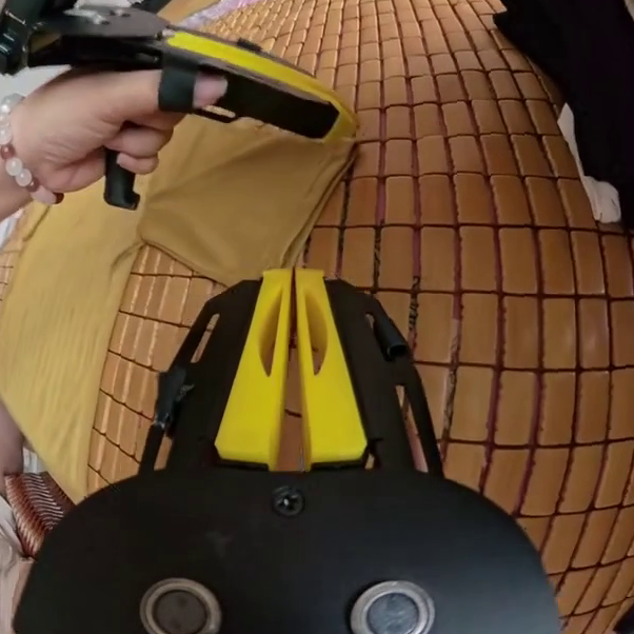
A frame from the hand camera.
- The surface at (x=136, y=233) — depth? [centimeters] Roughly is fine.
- 29 centimeters.
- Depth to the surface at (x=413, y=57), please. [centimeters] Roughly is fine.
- 21 centimeters.
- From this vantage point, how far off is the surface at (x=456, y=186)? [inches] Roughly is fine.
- 7 inches.
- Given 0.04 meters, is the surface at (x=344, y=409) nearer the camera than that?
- No.
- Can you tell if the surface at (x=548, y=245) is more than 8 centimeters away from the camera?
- Yes.
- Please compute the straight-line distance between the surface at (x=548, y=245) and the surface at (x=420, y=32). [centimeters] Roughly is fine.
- 28 centimeters.
